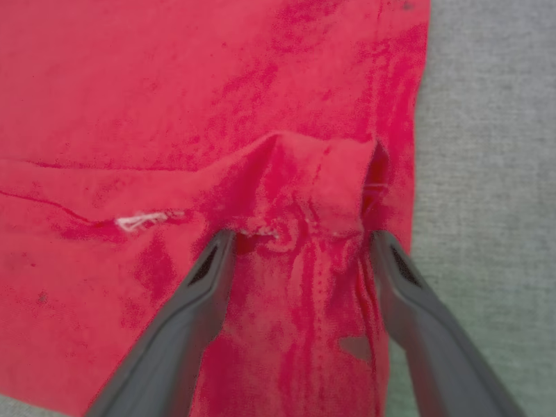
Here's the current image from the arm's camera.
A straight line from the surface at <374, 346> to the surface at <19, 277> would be 13.1 centimetres long.
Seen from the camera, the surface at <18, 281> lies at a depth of 13.0 centimetres.
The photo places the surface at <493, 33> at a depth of 12.0 centimetres.
